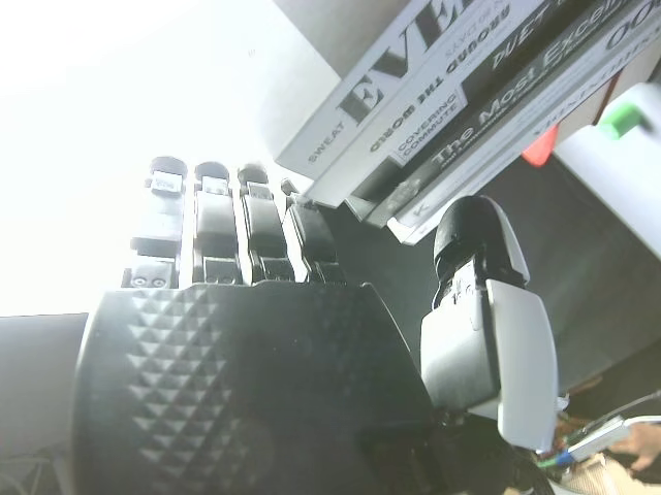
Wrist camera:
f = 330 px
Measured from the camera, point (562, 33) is fourteen centimetres away.
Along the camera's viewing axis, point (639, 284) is seventy-one centimetres out.
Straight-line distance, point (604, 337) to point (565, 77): eighty-five centimetres.
